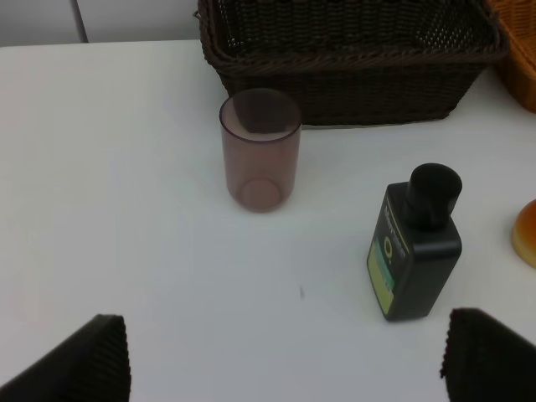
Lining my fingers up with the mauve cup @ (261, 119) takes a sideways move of 1.0 centimeters left.
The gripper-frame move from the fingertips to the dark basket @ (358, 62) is 7.6 centimeters right, 1.3 centimeters up and 37.3 centimeters forward.
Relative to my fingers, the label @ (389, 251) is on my right.
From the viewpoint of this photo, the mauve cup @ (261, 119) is 43.8 centimeters away.
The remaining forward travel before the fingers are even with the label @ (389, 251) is 22.7 centimeters.
